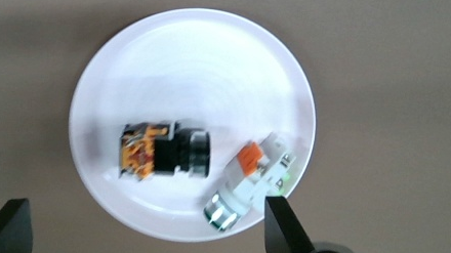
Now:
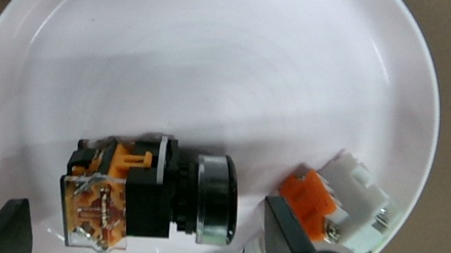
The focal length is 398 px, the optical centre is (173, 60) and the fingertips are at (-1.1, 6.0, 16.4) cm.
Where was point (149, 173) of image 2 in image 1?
[165, 136]
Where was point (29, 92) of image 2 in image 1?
[101, 96]
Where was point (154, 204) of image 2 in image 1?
[169, 151]
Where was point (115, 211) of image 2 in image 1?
[148, 156]
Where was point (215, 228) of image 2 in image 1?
[199, 167]
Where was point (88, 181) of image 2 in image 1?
[134, 139]
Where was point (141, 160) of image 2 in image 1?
[161, 131]
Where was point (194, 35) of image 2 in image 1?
[188, 66]
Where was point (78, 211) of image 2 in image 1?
[127, 157]
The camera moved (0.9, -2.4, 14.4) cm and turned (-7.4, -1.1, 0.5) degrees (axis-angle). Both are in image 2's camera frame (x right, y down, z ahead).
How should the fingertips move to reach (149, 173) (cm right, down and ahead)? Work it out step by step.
Match in image 1: (165, 136)
Lens distortion: small
Corrected for the turn = (165, 136) rotated by (7.4, 1.1, -0.5) degrees = (173, 84)
Shift in y = 84 - 173 = -89 px
Pixels from centre = 84 - 60 = 24 px
Depth = (focal length * move down - pixels from centre * move ahead) / shift = (398 * (-2.4) - 24 * 14.4) / (-89) = (-955.2 - 345.6) / (-89) = -1300.8 / (-89) = 14.6 cm
Right of the camera = (x - centre x) * depth / focal length = (149 - 173) * 14.6 / 398 = -0.9 cm
Down from the camera = (y - centre y) * depth / focal length = (173 - 60) * 14.6 / 398 = 4.1 cm
Offset = (right, down, depth) - fingertips = (-0.9, 4.1, 14.6) - (-1.1, 6.0, 16.4) = (0.2, -1.9, -1.8) cm
Would closing now pinch that exact spot? no
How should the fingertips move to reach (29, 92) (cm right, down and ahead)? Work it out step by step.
Match in image 1: (101, 96)
Lens distortion: small
Corrected for the turn = (101, 96) rotated by (7.4, 1.1, -0.5) degrees = (109, 45)
Shift in x = 109 - 29 = 80 px
Pixels from centre = 109 - 173 = -64 px
Depth = (focal length * move right - pixels from centre * move ahead) / shift = (398 * 0.9 - (-64) * 14.4) / 80 = (358.2 - (-921.6)) / 80 = 1279.8 / 80 = 16.0 cm
Right of the camera = (x - centre x) * depth / focal length = (29 - 173) * 16.0 / 398 = -5.8 cm
Down from the camera = (y - centre y) * depth / focal length = (92 - 60) * 16.0 / 398 = 1.3 cm
Offset = (right, down, depth) - fingertips = (-5.8, 1.3, 16.0) - (-1.1, 6.0, 16.4) = (-4.7, -4.7, -0.4) cm
Would closing now pinch that exact spot? no
